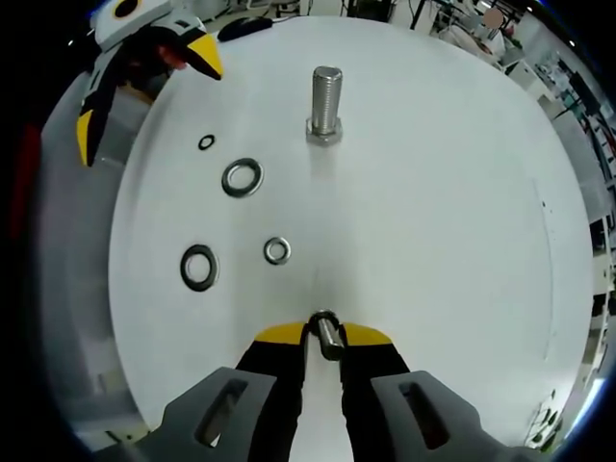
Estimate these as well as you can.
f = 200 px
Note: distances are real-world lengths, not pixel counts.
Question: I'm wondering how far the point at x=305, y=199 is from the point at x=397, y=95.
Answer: About 17.1 centimetres apart.

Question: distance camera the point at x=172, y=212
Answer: I'd say 14.6 centimetres.

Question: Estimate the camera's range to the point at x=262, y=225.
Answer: About 14.4 centimetres.

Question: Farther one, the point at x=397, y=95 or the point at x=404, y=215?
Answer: The point at x=397, y=95 is more distant.

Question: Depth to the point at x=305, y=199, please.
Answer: Around 14.9 centimetres.

